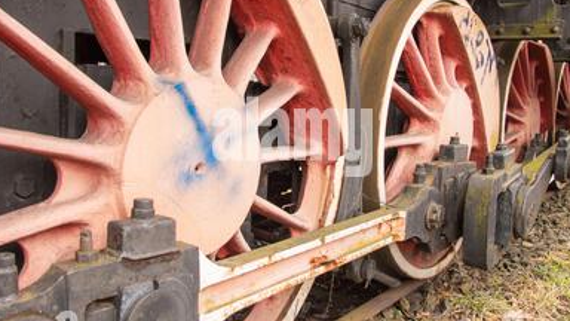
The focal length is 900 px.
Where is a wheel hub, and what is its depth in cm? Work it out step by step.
Location: (195, 159)
Endpoints: (181, 83), (213, 251)
Apparent size = sqrt((213 - 181)**2 + (251 - 83)**2) = 171 px
Physical size ~ 44.6 cm
Distance from the camera = focal length * physical size / apparent size = 900 * 44.6 / 171 = 234.7 cm
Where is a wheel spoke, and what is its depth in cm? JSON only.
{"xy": [107, 18], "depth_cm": 219.6}
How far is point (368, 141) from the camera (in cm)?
307.7
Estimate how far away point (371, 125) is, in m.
3.10
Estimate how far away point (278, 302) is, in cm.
286.9
